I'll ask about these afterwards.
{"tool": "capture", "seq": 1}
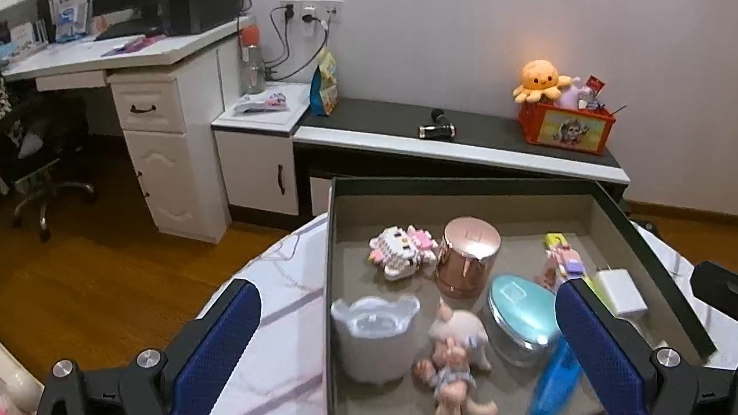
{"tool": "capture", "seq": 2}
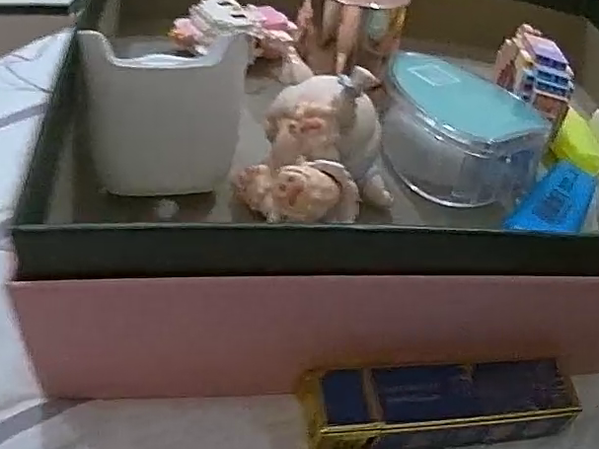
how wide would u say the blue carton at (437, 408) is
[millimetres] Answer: 23
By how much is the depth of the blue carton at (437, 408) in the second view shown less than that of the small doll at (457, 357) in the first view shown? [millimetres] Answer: 42
